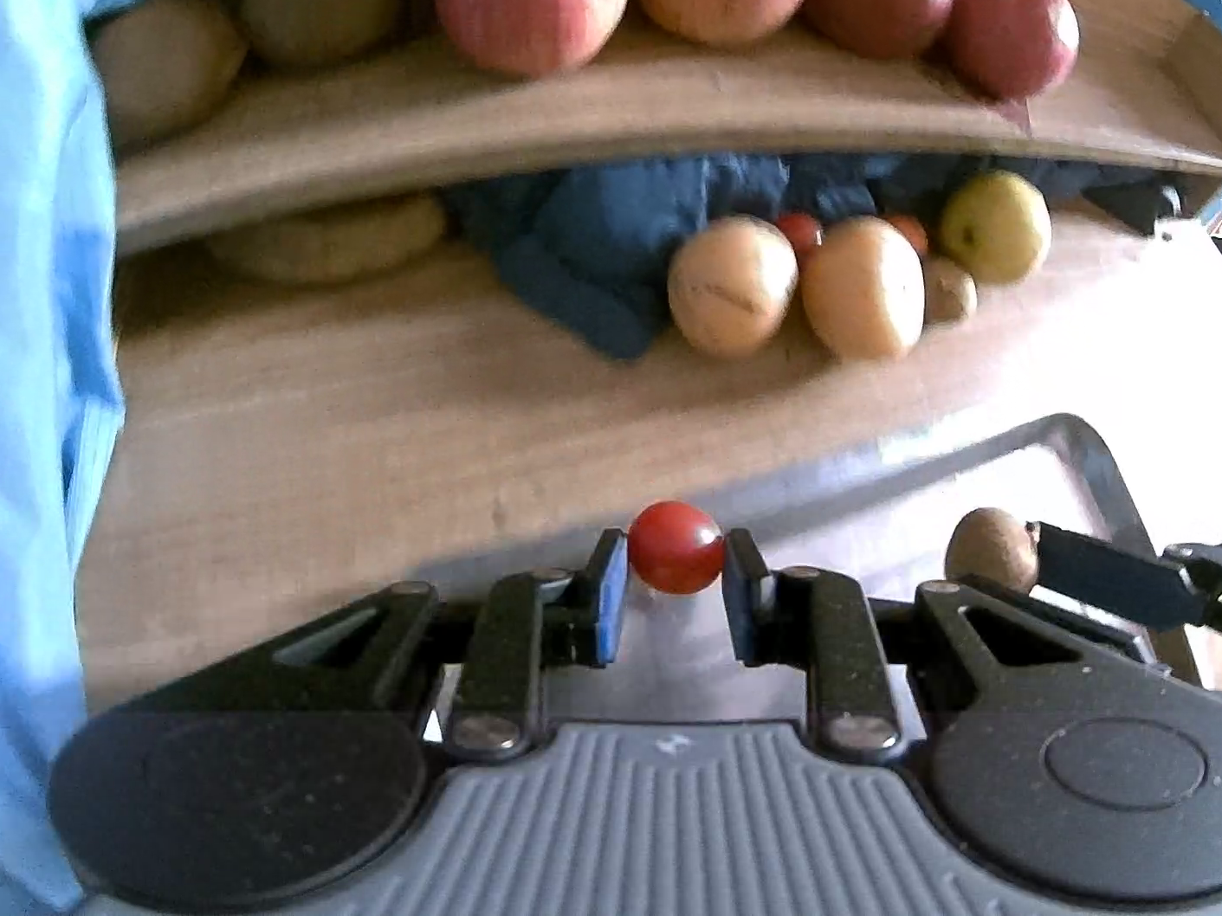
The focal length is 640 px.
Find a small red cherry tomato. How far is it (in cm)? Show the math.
Pixel: (675, 557)
Endpoints: (675, 500), (675, 595)
Span in pixels = 595 - 500 = 95 px
Physical span ≈ 2.1 cm
Distance from the camera = focal length * physical span / span in pixels = 640 * 2.1 / 95 = 14.1 cm
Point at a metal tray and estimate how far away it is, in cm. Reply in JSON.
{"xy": [998, 457], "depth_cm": 23.5}
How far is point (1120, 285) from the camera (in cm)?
30.9
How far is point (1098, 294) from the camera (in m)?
0.300
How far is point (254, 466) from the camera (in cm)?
18.3
